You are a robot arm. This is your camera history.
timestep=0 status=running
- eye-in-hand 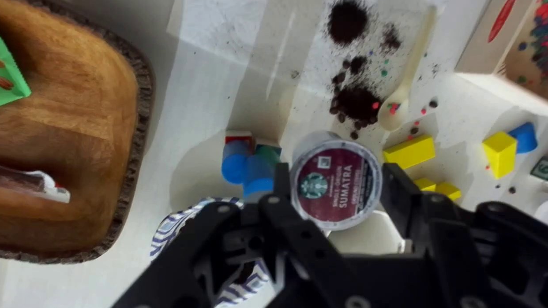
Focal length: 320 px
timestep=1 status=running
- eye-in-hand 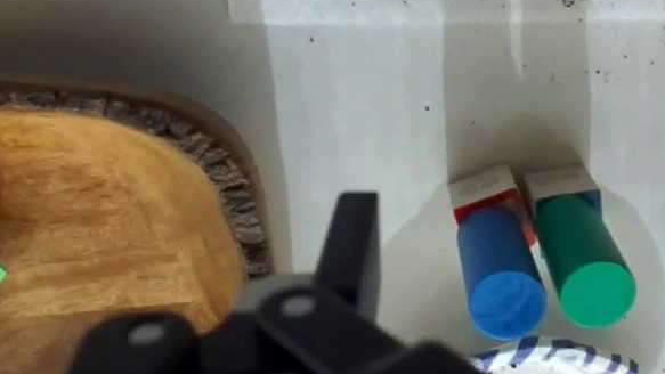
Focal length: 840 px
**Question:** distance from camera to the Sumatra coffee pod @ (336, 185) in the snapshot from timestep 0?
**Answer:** I'd say 6.6 inches.

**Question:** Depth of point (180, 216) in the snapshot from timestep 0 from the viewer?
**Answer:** Roughly 14.3 inches from the viewpoint.

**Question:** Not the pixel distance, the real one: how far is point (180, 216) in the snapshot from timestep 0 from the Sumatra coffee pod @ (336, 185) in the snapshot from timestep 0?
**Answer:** About 9.6 inches apart.

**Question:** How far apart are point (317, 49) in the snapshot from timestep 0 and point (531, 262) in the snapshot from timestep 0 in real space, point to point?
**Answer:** roughly 12.1 inches

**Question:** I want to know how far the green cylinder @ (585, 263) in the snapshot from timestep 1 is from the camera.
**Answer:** Roughly 11.8 inches.

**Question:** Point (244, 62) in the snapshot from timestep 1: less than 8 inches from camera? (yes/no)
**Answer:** No.

